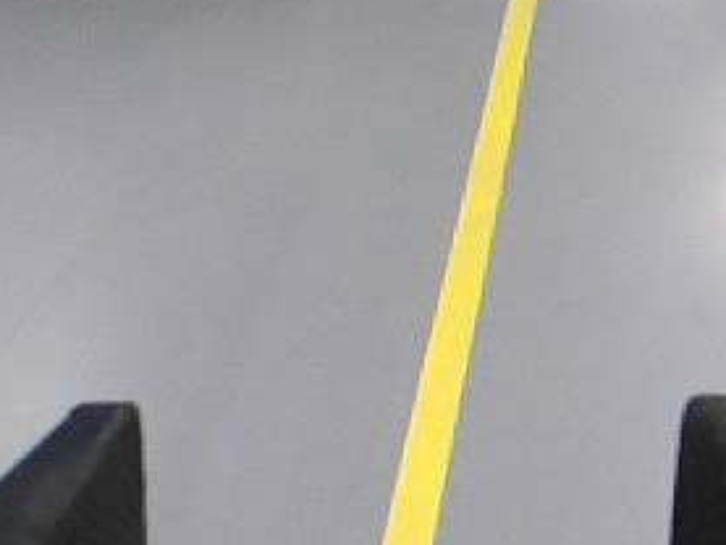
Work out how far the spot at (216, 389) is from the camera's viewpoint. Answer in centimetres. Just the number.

167

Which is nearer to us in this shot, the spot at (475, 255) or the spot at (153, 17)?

spot at (475, 255)

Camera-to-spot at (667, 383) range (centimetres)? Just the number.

166

